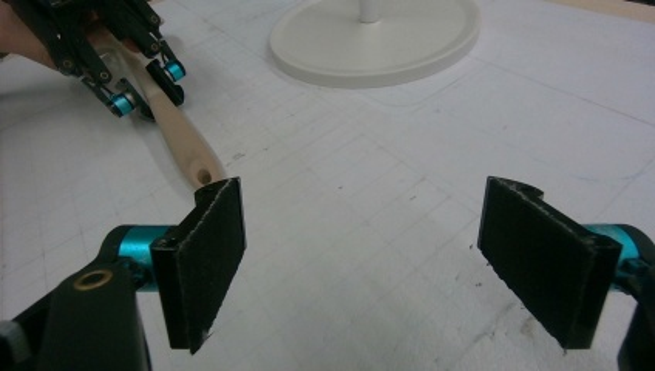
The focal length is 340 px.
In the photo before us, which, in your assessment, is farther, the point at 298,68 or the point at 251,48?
the point at 251,48

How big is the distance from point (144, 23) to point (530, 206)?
1.017 ft

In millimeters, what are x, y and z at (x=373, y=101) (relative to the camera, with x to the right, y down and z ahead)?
(36, -66, 265)

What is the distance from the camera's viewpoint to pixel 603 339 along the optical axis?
13.5 centimetres

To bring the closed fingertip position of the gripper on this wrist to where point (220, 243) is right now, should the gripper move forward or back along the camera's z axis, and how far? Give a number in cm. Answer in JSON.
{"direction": "back", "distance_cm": 2.6}

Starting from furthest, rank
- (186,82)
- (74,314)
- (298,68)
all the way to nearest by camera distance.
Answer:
(186,82) > (298,68) > (74,314)

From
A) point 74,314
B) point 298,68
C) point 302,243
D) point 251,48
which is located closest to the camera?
point 74,314

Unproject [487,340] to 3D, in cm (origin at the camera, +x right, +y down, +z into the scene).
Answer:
(6.8, 6.6, 14.1)

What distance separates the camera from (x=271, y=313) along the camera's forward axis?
6.41 inches

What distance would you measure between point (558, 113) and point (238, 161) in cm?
22.3

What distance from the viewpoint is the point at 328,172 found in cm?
22.0

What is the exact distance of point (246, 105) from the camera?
0.286m

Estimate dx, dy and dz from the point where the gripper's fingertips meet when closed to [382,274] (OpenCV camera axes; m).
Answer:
(0.019, 0.038, 0.056)

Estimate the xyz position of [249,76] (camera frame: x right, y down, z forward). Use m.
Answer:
(-0.074, -0.103, 0.319)

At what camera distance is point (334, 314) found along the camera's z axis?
0.158m

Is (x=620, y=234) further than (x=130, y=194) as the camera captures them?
No

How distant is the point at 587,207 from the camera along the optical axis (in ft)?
0.577

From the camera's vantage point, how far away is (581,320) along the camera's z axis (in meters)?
0.068

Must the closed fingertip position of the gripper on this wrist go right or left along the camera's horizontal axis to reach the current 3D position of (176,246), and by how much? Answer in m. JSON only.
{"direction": "left", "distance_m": 0.039}

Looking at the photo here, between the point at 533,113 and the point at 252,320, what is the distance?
0.730 ft

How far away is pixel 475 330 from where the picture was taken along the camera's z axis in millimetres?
145

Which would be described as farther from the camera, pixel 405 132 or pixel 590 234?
pixel 405 132

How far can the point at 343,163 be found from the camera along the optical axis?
8.80 inches

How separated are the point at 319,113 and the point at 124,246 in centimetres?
20.5

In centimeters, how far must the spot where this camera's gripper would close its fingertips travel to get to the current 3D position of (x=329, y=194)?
9.6

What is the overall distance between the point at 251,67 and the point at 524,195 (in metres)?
0.301

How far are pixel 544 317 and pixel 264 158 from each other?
19.3 centimetres
